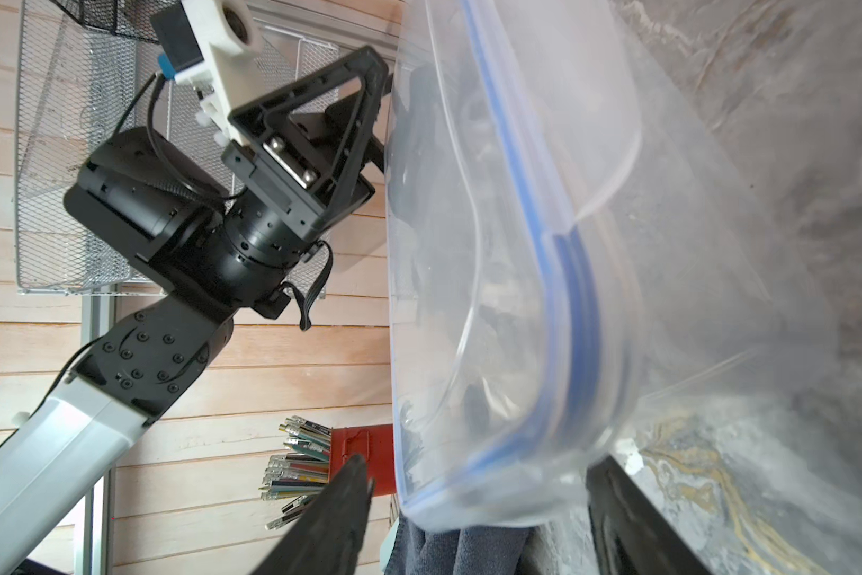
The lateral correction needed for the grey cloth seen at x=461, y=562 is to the left.
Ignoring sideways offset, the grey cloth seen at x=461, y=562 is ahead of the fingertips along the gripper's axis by 4.7 cm.
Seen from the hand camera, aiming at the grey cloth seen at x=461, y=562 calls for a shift down.
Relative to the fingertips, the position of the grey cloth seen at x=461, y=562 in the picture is lower.
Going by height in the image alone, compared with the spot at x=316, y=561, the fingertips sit higher.
